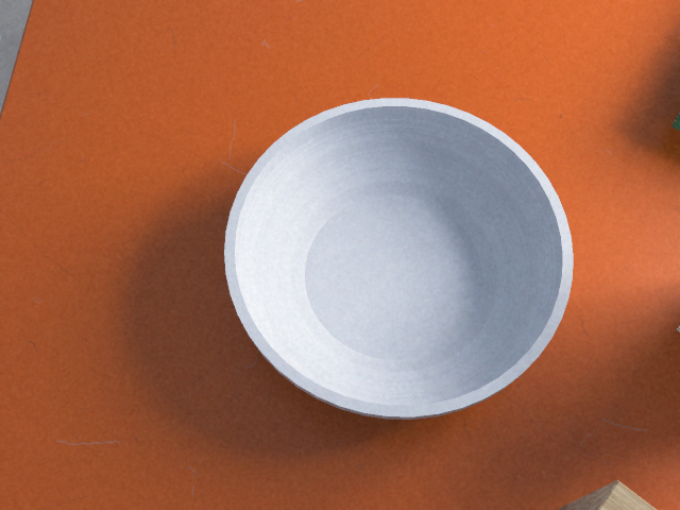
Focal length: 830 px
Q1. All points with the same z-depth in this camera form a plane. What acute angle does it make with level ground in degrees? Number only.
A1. 24

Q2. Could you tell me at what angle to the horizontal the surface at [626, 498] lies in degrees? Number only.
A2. 0

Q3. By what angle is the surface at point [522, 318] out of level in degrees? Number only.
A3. 43

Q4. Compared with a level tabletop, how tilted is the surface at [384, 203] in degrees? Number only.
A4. 0

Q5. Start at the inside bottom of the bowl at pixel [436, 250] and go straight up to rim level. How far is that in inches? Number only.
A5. 1.2

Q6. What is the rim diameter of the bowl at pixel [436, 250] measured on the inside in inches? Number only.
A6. 4.8

